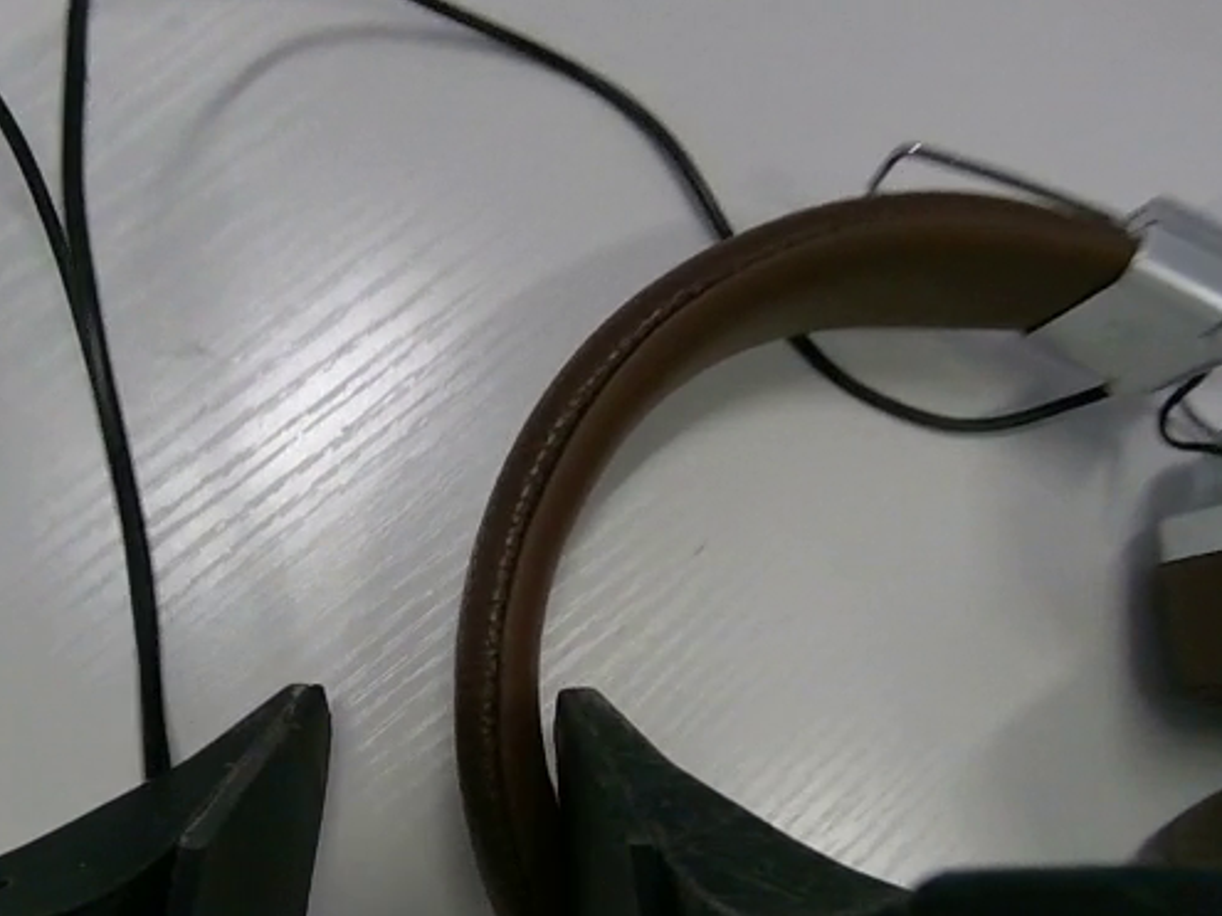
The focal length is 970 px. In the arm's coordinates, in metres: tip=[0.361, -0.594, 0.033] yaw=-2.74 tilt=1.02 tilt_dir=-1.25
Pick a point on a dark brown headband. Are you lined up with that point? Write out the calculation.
Dark brown headband: pixel (517, 537)
Spot straight below the gripper: (435, 704)
Offset right in the image ≈ 0.008 m
Offset up in the image ≈ 0.022 m
Image right, in the arm's axes = (cos(yaw), sin(yaw)) = (cos(-2.74), sin(-2.74)) = (-0.920, -0.391)
Image up, in the arm's axes = (-sin(yaw), cos(yaw)) = (0.391, -0.920)
Move = offset right × image right + offset up × image up = 0.008 × (-0.920, -0.391) + 0.022 × (0.391, -0.920) = (0.001, -0.023) m
New position = tip + move = (0.361, -0.594) + (0.001, -0.023) = (0.362, -0.617) m
Distance to move = √(0.001² + (-0.023)²) = 0.023 m
Lined up (within 0.02 m)? 0.023 ≥ 0.02, so no
